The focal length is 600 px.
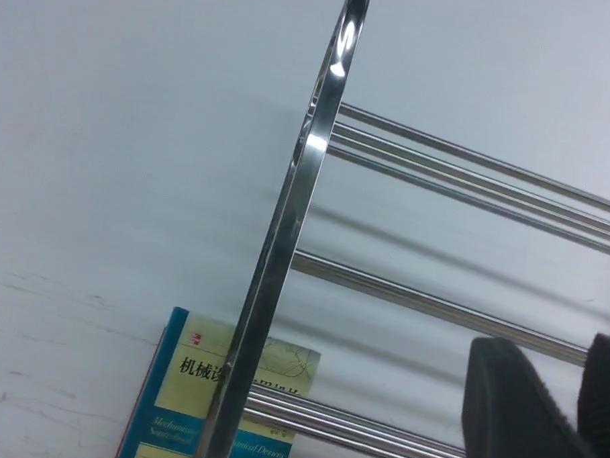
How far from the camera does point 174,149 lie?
0.523 metres

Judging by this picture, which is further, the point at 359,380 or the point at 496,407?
the point at 359,380

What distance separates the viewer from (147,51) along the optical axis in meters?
0.543

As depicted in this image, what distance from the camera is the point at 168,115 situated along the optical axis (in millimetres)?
531

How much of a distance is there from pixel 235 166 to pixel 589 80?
0.348 meters

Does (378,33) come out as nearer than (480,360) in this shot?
No

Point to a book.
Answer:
[205,399]

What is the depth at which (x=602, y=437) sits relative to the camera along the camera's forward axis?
10.5 centimetres

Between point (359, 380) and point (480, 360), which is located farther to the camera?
point (359, 380)

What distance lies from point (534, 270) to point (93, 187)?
382 mm

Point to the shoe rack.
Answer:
[286,239]

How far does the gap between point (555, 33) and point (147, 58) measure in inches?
15.22

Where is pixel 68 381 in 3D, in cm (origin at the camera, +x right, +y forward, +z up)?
(-18.0, 46.5, -11.6)

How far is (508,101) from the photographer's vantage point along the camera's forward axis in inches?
22.20

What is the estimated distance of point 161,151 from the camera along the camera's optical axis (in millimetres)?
522

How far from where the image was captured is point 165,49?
1.790 feet

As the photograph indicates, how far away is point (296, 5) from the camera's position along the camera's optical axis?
1.869ft

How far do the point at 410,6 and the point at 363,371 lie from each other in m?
0.340

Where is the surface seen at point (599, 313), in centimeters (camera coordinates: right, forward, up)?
(25.6, 52.4, -7.3)
